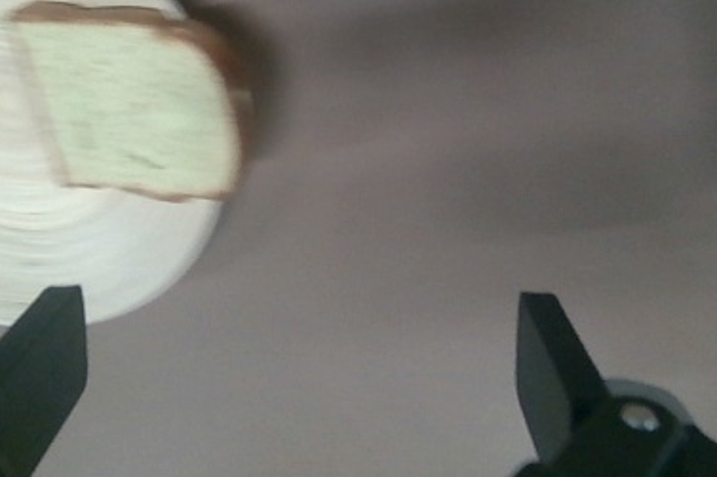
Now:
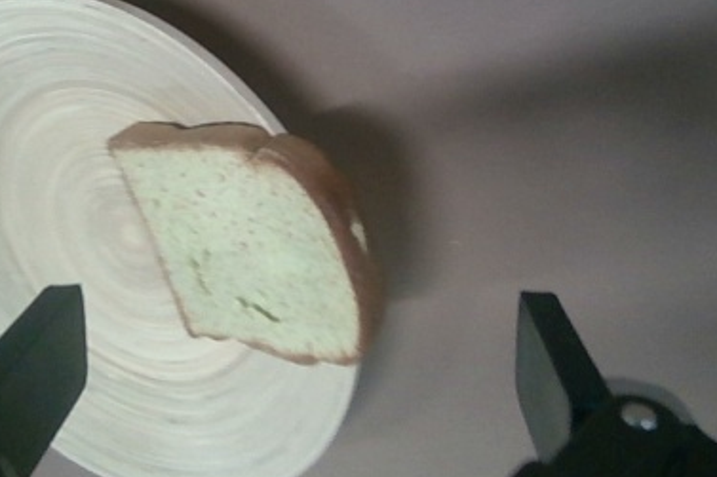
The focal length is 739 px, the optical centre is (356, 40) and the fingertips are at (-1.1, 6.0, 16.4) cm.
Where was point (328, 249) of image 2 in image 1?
[221, 108]
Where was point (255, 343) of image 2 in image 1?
[131, 187]
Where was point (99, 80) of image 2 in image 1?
out of view
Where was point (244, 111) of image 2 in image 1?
out of view
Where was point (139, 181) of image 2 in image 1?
[39, 50]
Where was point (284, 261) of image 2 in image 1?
[176, 118]
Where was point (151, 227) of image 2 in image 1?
[42, 91]
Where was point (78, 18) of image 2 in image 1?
out of view
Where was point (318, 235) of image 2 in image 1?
[215, 97]
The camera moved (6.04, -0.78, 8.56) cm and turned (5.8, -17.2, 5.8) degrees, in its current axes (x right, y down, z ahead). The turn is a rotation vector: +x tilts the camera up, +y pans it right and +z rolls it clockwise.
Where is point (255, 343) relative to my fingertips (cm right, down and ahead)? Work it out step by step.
Same point in image 1: (131, 187)
Lens distortion: small
Without the rotation = (131, 187) rotated by (-5.8, 17.2, -5.8) degrees = (376, 270)
Disparity in x = 376 - 255 = 121 px
Pixels from centre = 376 - 356 = 20 px
Depth = (focal length * move right - pixels from centre * move ahead) / disparity = (739 * 6.04 - 20 * 8.56) / 121 = (4463.56 - 171.2) / 121 = 4292.36 / 121 = 35.5 cm
Right of the camera = (x - centre x) * depth / focal length = (255 - 356) * 35.5 / 739 = -4.9 cm
Down from the camera = (y - centre y) * depth / focal length = (343 - 40) * 35.5 / 739 = 14.6 cm
Offset = (right, down, depth) - fingertips = (-4.9, 14.6, 35.5) - (-1.1, 6.0, 16.4) = (-3.8, 8.6, 19.1) cm
Is that point where the fingertips would close? no
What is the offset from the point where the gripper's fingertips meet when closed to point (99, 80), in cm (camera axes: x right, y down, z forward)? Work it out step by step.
Same point in image 1: out of view, so can't triangulate
Estimated depth ~ 37.5 cm
Right of the camera = (x - centre x) * depth / focal length = (99 - 356) * 37.5 / 739 = -13.0 cm
Down from the camera = (y - centre y) * depth / focal length = (80 - 40) * 37.5 / 739 = 2.0 cm
Offset = (right, down, depth) - fingertips = (-13.0, 2.0, 37.5) - (-1.1, 6.0, 16.4) = (-11.9, -4.0, 21.1) cm
Is that point where the fingertips would close? no
